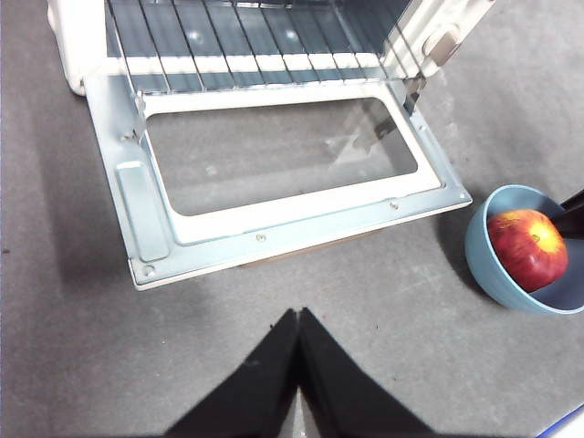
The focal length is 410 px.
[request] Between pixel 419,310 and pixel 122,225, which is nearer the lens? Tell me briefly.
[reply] Pixel 122,225, by the look of it.
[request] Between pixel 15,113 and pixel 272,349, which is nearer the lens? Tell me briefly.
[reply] Pixel 272,349, by the look of it.
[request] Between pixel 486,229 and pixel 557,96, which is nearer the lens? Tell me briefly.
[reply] Pixel 486,229, by the look of it.
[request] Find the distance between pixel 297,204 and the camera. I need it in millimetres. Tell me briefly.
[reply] The depth is 316 mm.
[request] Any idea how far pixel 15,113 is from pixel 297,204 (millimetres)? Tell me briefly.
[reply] Roughly 226 mm in a straight line.
